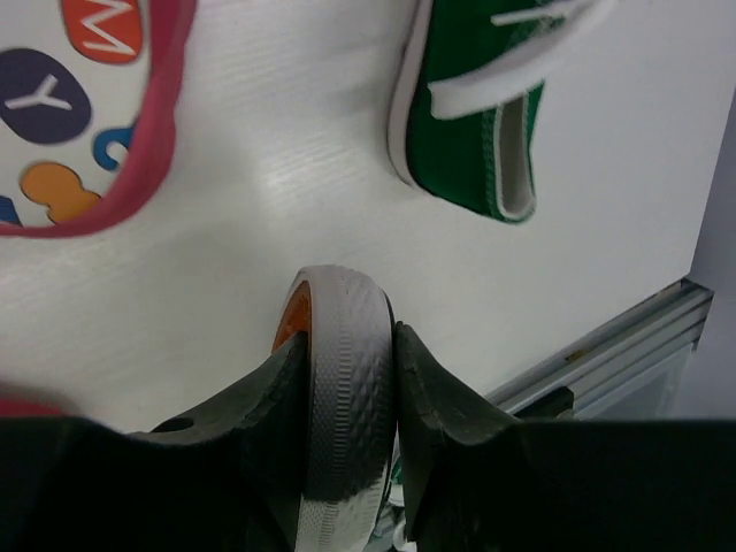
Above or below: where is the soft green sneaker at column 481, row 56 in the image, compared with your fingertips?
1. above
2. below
1
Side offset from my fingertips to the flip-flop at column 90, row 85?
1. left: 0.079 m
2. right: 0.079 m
1
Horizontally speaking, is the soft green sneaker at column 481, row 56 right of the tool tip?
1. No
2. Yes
2
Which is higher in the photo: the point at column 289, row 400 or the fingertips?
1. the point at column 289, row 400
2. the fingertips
2
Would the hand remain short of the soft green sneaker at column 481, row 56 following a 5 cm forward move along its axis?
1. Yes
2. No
1
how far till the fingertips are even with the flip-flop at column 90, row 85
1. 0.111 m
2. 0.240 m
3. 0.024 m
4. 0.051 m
4
